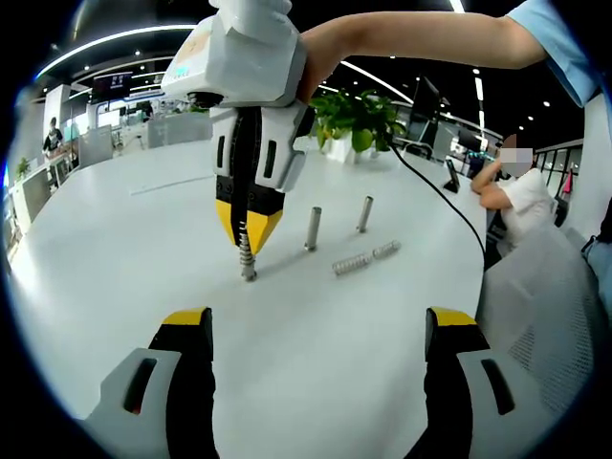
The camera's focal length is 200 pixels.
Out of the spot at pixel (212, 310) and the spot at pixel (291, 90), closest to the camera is the spot at pixel (291, 90).
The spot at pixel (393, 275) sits 23.6 cm from the camera.
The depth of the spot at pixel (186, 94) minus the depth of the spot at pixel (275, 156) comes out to -5.6 cm.
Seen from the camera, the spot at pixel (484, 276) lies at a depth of 25.4 cm.
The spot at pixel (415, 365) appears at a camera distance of 13.0 cm.
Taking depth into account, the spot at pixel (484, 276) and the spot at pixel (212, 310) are 40.3 cm apart.
